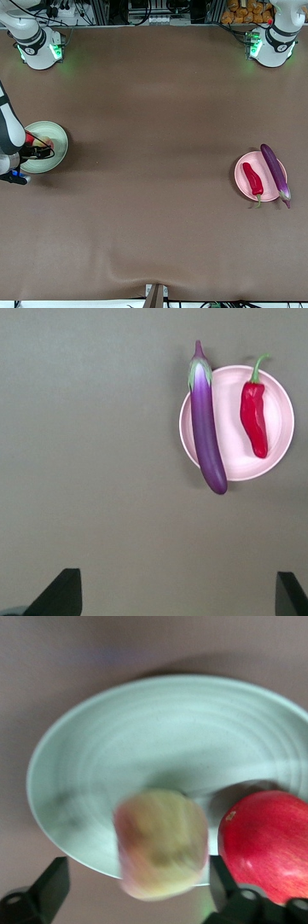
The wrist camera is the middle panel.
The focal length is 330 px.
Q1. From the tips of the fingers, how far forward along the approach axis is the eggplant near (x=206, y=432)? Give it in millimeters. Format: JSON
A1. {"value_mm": 383}

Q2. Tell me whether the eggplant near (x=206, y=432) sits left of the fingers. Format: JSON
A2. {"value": false}

